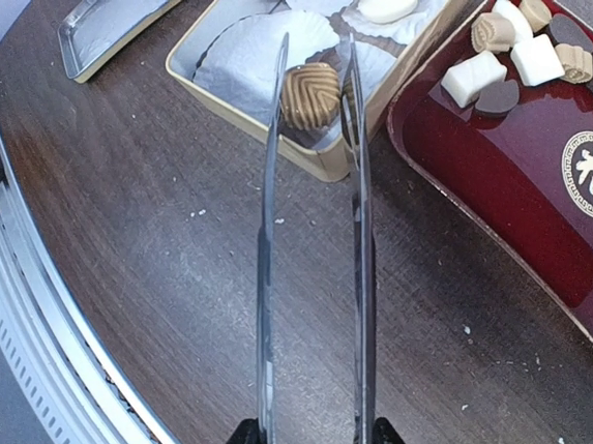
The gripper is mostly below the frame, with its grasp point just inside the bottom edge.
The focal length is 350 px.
Which of the chocolate seen at (565, 30) or the red tray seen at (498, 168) is nearest the gripper's fingertips?
=> red tray
